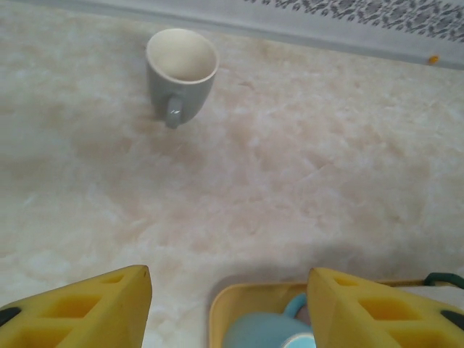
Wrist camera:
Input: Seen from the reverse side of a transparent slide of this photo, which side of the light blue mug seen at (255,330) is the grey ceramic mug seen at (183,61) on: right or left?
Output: Right
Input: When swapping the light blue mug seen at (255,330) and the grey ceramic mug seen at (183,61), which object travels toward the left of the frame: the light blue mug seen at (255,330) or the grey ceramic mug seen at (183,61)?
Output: The light blue mug
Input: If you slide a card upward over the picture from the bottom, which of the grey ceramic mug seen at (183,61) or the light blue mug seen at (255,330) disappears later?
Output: The grey ceramic mug
